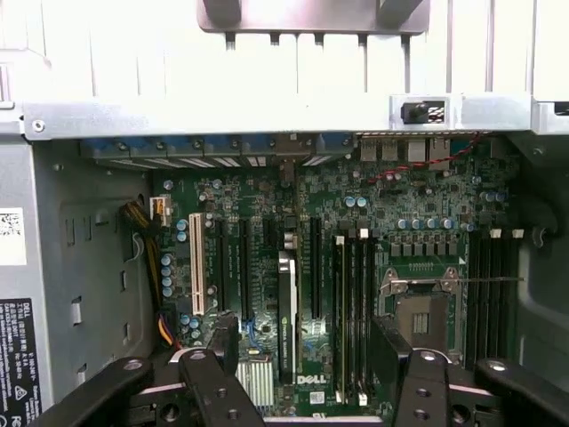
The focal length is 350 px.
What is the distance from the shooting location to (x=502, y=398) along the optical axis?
0.090 m

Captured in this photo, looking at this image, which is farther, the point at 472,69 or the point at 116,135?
the point at 472,69

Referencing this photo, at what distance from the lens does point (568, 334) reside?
26.9cm

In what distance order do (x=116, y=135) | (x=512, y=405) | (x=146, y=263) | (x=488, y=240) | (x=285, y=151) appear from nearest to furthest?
(x=512, y=405) → (x=116, y=135) → (x=285, y=151) → (x=146, y=263) → (x=488, y=240)

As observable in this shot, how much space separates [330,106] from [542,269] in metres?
0.263

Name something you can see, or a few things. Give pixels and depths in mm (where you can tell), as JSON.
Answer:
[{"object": "gpu", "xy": [286, 312]}, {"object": "green motherboard", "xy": [419, 205], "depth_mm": 309}]

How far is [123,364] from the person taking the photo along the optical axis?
9.8 centimetres

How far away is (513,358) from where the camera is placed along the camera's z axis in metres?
0.321

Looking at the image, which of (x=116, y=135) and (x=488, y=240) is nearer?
(x=116, y=135)

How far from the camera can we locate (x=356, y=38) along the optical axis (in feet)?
1.033

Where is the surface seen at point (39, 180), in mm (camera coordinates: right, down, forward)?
(-110, -17, 157)

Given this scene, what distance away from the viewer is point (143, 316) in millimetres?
281

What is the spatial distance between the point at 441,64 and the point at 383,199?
0.453ft

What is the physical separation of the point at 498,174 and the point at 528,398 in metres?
0.275

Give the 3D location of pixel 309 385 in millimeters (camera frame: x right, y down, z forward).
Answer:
(24, 153, 317)

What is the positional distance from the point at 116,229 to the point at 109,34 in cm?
18.6

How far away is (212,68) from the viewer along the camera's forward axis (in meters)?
0.311

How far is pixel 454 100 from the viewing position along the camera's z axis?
6.08 inches
